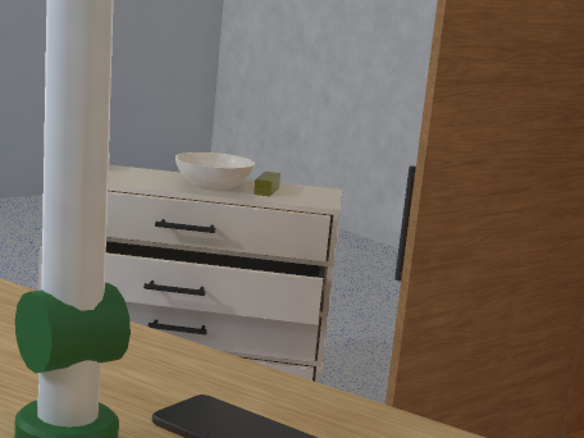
[INFO] the phone at (249,437) depth (from camera) (m): 0.907
[INFO] range to pixel (39,368) (m): 0.807
[INFO] estimated depth of pixel (36,308) (m): 0.803
[INFO] d(pixel (106,27), the phone at (249,437)) (m): 0.342
[INFO] pixel (535,26) depth from viewpoint (m): 1.639
[INFO] pixel (250,429) depth estimate (m): 0.922
[INFO] farther object (pixel (506,23) | pixel (106,27)): pixel (506,23)
